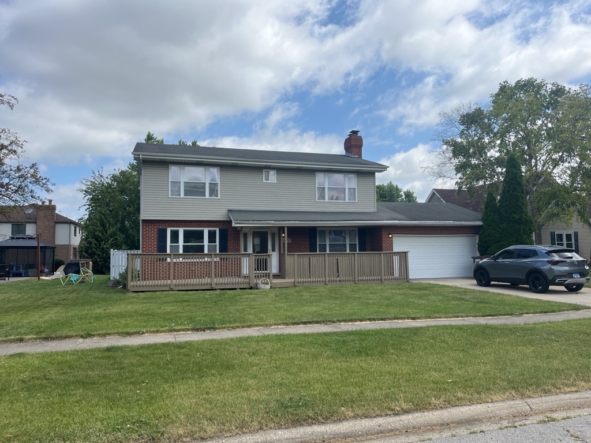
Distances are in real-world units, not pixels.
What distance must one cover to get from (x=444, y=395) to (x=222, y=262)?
11704 mm

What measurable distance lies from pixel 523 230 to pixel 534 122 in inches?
348

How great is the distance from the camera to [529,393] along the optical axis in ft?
16.6

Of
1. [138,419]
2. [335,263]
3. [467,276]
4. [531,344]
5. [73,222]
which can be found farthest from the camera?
[73,222]

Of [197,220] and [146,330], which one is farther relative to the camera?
[197,220]

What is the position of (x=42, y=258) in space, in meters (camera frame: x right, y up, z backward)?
(-19.14, -2.78, -33.31)

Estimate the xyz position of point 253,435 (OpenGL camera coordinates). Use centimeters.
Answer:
(-38, -197, -404)

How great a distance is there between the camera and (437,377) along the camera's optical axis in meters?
5.41

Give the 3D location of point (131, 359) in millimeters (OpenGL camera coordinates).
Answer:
(-2336, -1959, -6254)

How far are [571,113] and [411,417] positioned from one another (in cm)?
2534

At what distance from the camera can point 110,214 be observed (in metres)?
32.7

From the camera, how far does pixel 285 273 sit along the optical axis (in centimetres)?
1634

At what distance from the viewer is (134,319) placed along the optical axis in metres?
9.51

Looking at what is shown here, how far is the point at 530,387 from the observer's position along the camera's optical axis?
204 inches

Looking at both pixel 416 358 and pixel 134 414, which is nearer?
pixel 134 414

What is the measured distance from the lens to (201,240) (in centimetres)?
1831

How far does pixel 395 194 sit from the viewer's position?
58.8 meters

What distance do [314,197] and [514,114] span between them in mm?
13654

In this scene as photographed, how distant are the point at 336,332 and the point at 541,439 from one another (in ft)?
14.2

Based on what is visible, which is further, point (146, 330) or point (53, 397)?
point (146, 330)

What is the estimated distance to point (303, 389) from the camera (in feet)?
16.3

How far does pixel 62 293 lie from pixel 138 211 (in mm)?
20436

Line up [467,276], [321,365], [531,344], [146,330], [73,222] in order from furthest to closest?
[73,222] > [467,276] > [146,330] > [531,344] > [321,365]
